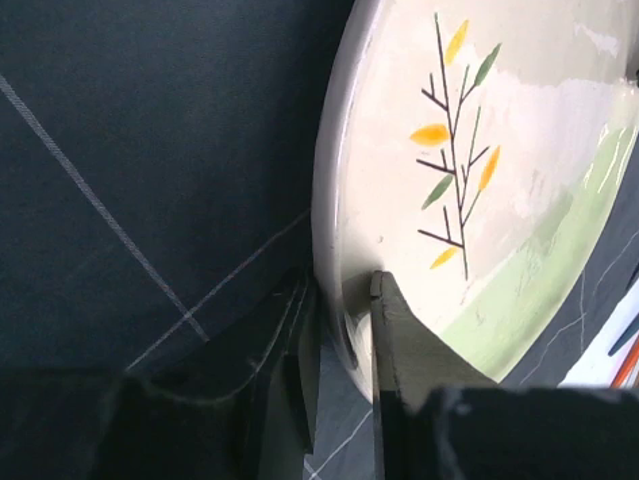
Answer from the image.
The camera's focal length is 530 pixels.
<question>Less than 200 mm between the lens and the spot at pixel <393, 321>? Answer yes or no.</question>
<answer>Yes.</answer>
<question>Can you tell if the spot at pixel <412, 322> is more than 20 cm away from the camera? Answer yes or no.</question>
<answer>No.</answer>
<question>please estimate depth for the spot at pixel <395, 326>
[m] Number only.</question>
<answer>0.097</answer>
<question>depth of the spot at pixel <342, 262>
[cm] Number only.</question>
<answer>13.6</answer>
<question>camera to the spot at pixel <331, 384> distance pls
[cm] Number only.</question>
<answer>18.0</answer>
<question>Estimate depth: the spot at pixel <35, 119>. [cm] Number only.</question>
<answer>9.7</answer>
